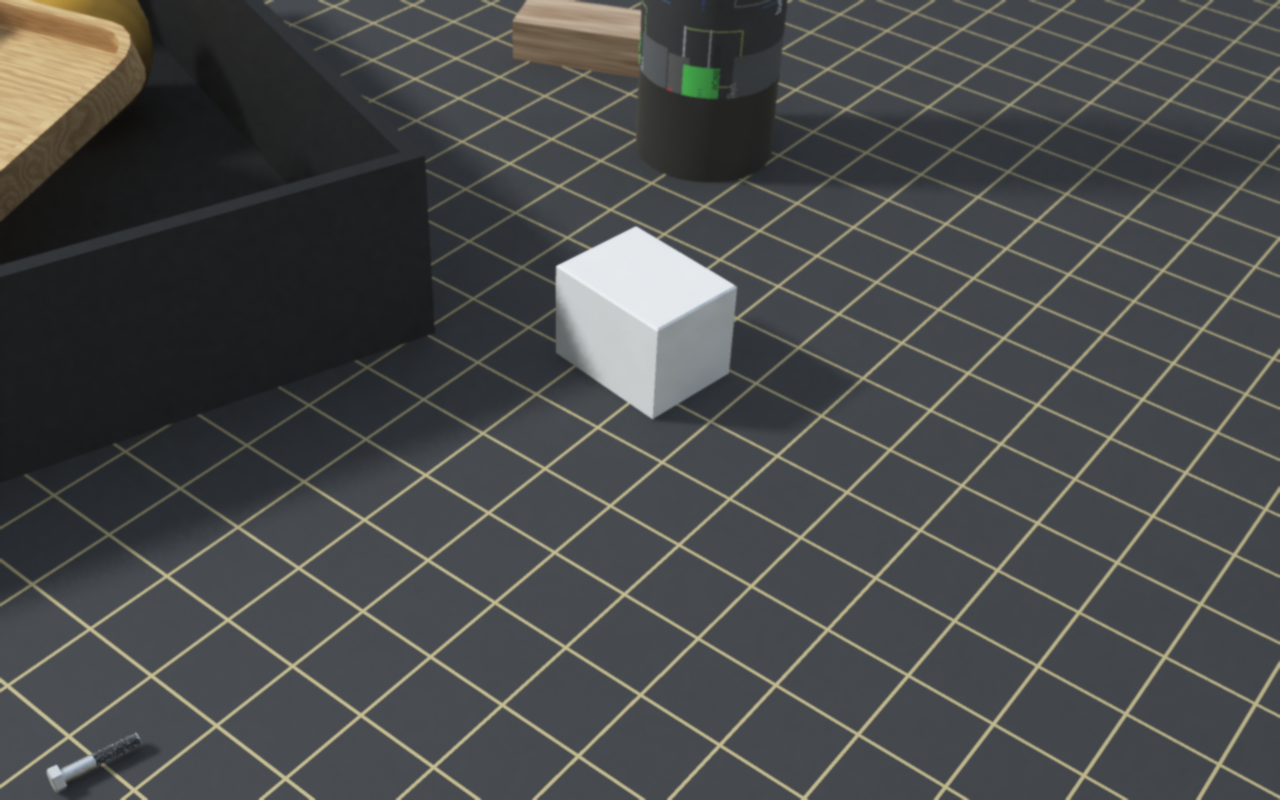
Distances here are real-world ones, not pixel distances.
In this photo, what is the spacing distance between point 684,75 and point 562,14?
0.129 m

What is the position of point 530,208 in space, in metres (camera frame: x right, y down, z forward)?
(-0.045, -0.079, 0.637)

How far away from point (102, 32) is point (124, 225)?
0.076 metres

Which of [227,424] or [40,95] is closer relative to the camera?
[227,424]

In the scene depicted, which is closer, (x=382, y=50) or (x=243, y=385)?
(x=243, y=385)

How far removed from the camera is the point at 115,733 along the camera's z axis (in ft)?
1.387

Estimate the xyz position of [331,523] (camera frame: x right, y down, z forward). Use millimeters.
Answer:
(-98, 39, 489)

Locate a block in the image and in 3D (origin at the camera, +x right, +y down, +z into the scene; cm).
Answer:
(578, 36), at (-2.9, -17.0, 72.3)

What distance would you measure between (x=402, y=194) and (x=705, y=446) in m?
0.134

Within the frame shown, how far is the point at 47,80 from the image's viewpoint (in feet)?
1.895

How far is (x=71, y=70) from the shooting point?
58.0cm

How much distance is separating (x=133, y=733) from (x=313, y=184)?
0.604 ft

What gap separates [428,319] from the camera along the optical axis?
0.563 meters

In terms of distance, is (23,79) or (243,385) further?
(23,79)

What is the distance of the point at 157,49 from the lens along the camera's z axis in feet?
2.380

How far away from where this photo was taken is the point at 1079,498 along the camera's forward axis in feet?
1.681

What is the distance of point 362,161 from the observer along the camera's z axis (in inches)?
21.88

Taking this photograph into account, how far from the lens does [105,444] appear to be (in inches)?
20.18
